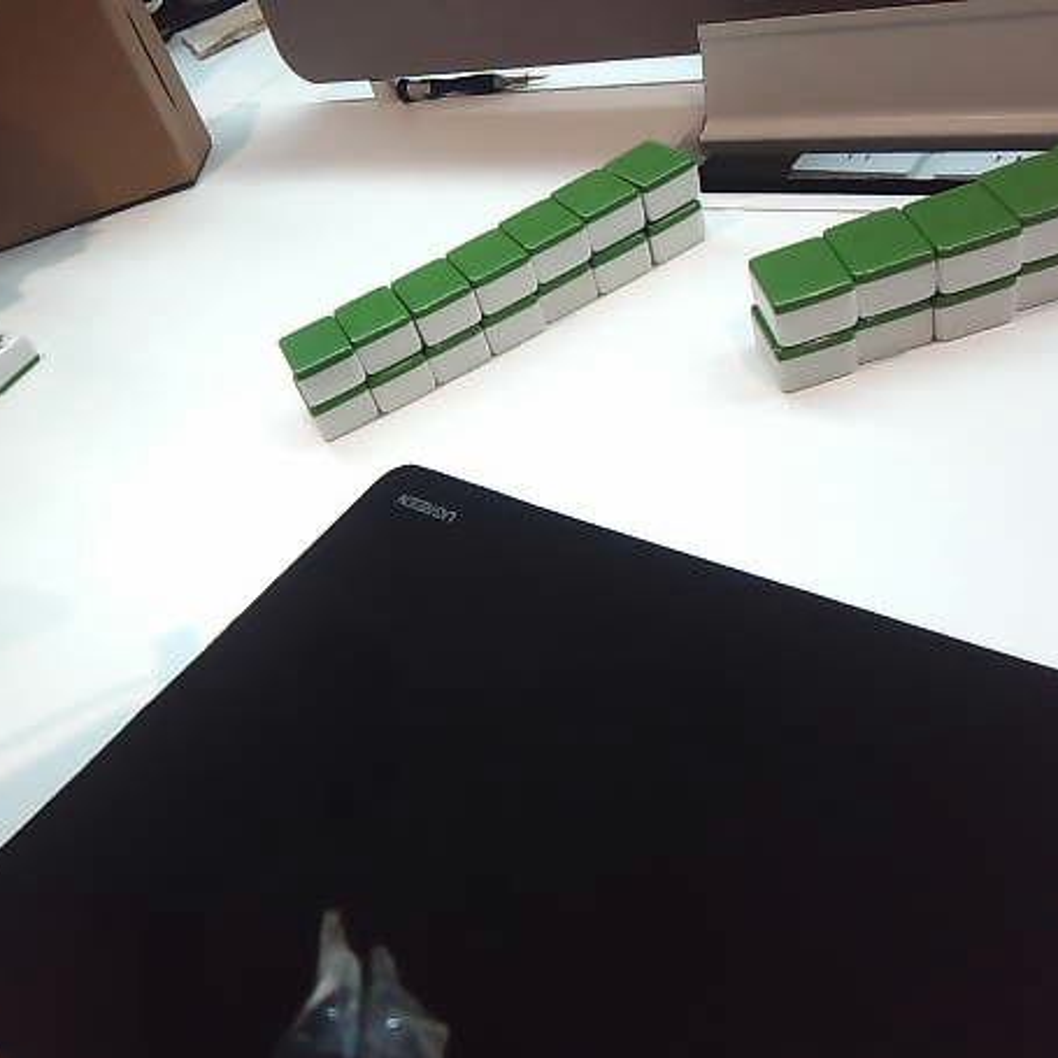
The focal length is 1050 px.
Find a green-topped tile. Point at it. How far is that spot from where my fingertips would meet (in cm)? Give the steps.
Where the fingertips would meet: pixel (361, 966), depth ≈ 9.6 cm
Green-topped tile: pixel (319, 342), depth ≈ 53.5 cm
Ahead = object depth - fingertip depth = 53.5 - 9.6 = 43.9 cm
Right of the fingertips ≈ -6.2 cm
Down from the fingertips ≈ -14.4 cm
Straight-line distance = √(ahead² + right² + down²) = √(43.9² + (-6.2)² + (-14.4)²) = 46.6 cm
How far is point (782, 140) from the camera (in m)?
0.628
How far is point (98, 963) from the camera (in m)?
0.360
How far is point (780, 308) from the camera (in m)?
0.432
